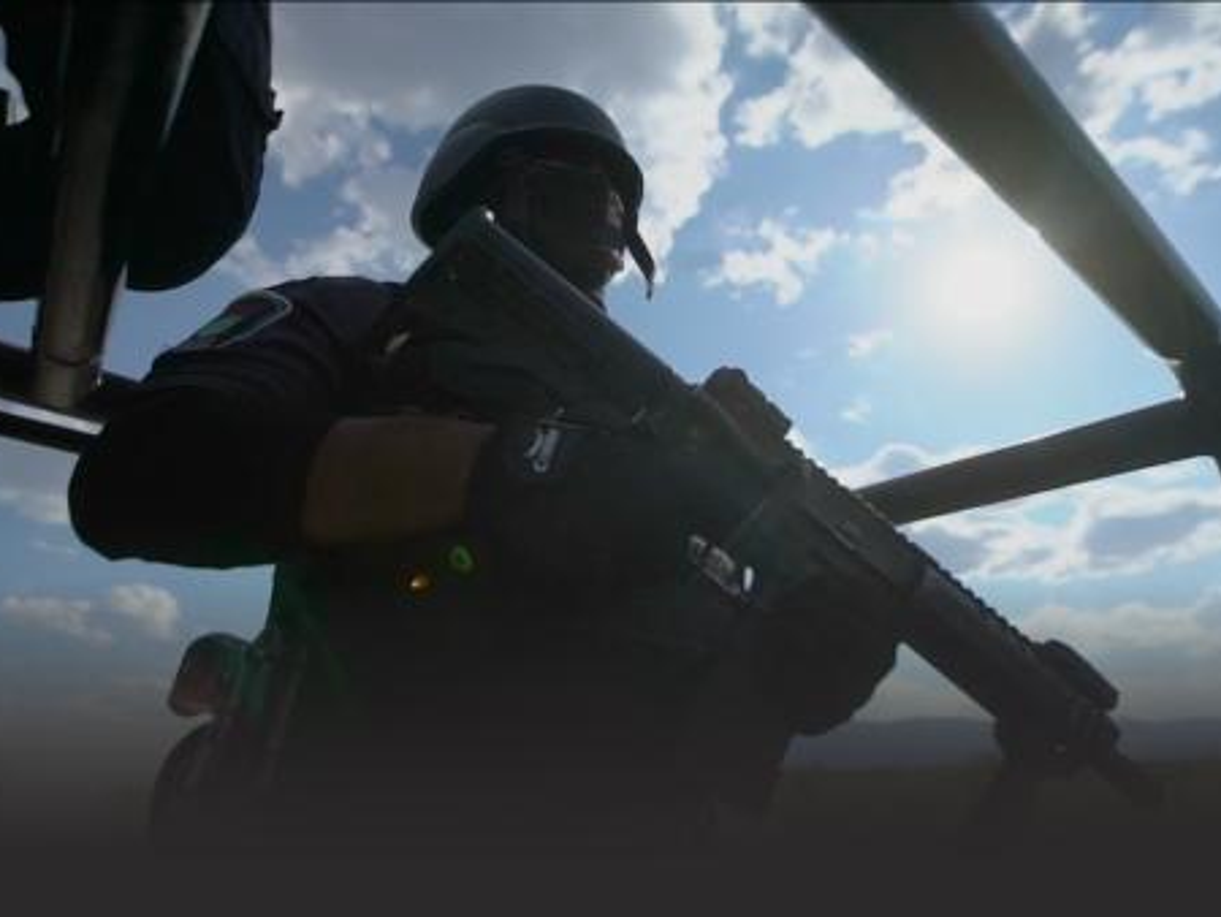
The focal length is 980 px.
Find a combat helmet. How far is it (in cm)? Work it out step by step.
Pixel: (522, 131)
Edge pixels: (430, 158), (630, 153)
Size in pixels = sqrt((630 - 430)**2 + (158 - 153)**2) = 200 px
Real size ~ 25.7 cm
Distance = focal length * real size / size in pixels = 980 * 25.7 / 200 = 125.9 cm
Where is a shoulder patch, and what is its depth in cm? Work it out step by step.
Pixel: (240, 321)
Edge pixels: (175, 351), (288, 299)
Size in pixels = sqrt((288 - 175)**2 + (351 - 299)**2) = 124 px
Real size ~ 11.1 cm
Distance = focal length * real size / size in pixels = 980 * 11.1 / 124 = 87.7 cm
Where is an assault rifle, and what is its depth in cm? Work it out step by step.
Pixel: (771, 497)
Edge pixels: (435, 248), (1157, 790)
Size in pixels = sqrt((1157 - 435)**2 + (790 - 248)**2) = 903 px
Real size ~ 81.2 cm
Distance = focal length * real size / size in pixels = 980 * 81.2 / 903 = 88.1 cm
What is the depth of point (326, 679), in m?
0.82
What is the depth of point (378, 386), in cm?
94.7
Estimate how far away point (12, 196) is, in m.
0.51
